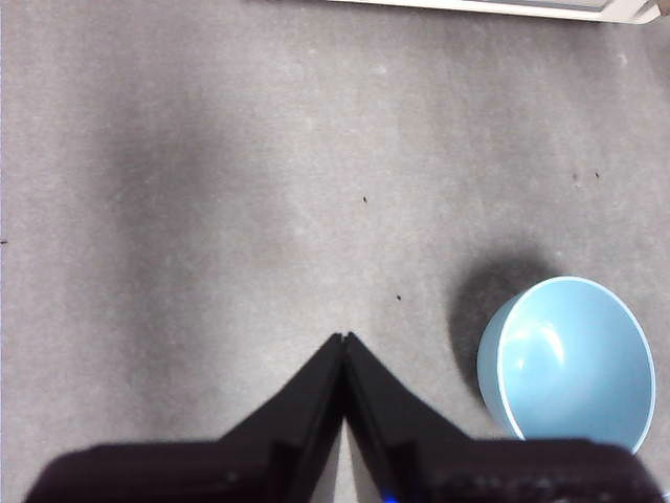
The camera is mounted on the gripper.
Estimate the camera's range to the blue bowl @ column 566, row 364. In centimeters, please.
34.8 cm
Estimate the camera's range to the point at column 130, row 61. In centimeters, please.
30.4 cm
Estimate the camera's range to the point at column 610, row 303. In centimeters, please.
31.6 cm
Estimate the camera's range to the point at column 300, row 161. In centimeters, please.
32.5 cm
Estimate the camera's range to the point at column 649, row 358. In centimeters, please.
31.1 cm
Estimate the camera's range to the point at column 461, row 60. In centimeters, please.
38.5 cm
